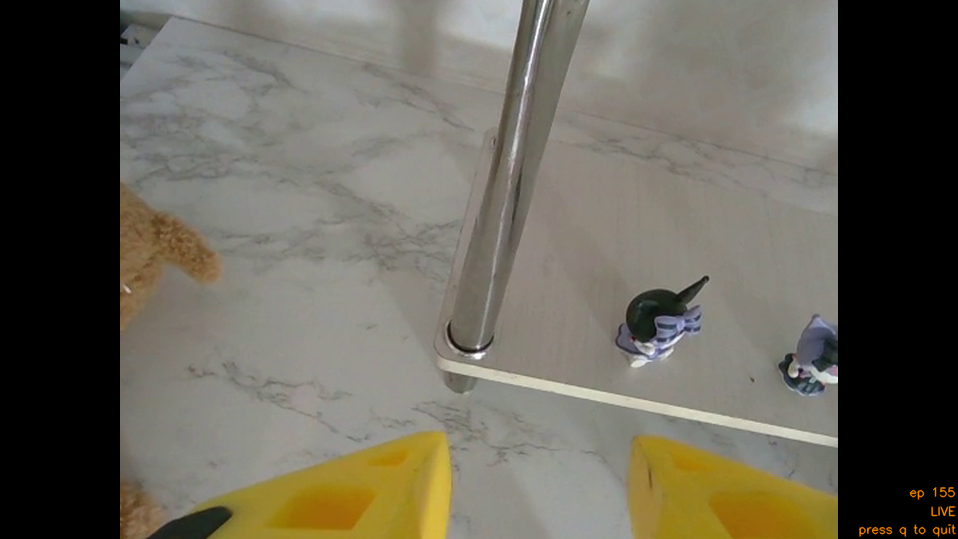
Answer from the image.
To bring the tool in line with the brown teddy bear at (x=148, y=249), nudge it left.
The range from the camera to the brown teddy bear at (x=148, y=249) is 11 inches.
